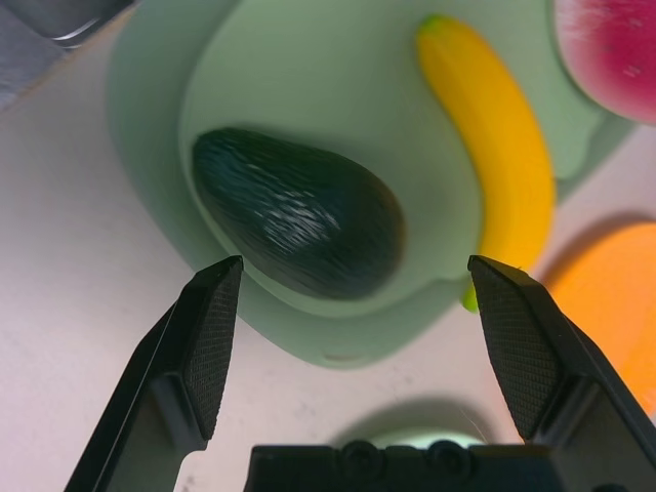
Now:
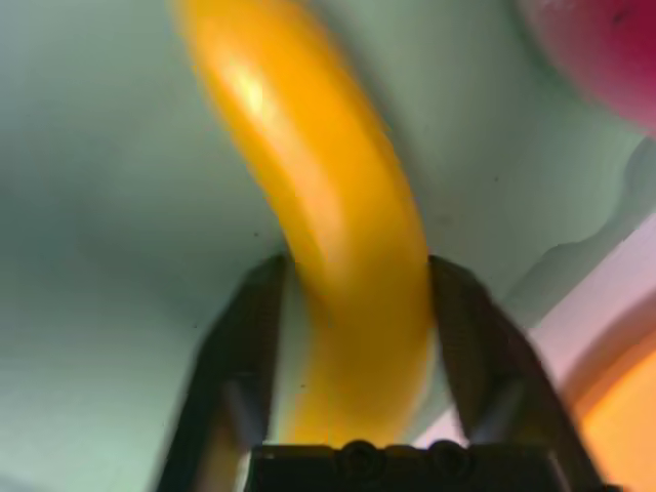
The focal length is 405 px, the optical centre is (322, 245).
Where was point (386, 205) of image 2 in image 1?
[491, 133]
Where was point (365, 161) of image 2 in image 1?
[485, 107]
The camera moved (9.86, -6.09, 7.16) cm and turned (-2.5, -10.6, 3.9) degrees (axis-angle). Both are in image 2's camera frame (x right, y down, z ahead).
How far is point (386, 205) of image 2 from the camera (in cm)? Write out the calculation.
In image 1: (491, 133)
Lens distortion: small
Corrected for the turn = (491, 133) rotated by (2.5, 10.6, -3.9) degrees = (581, 86)
Shift in x = 581 - 386 = 195 px
Pixels from centre = 581 - 322 = 259 px
Depth = (focal length × move right - pixels from centre × move ahead) / shift = (405 × 9.86 - 259 × 7.16) / 195 = (3993.3 - 1854.44) / 195 = 2138.86 / 195 = 11.0 cm
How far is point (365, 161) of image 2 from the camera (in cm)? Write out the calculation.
In image 1: (485, 107)
Lens distortion: small
Corrected for the turn = (485, 107) rotated by (2.5, 10.6, -3.9) degrees = (572, 57)
Shift in x = 572 - 365 = 207 px
Pixels from centre = 572 - 322 = 250 px
Depth = (focal length × move right - pixels from centre × move ahead) / shift = (405 × 9.86 - 250 × 7.16) / 207 = (3993.3 - 1790) / 207 = 2203.3 / 207 = 10.6 cm
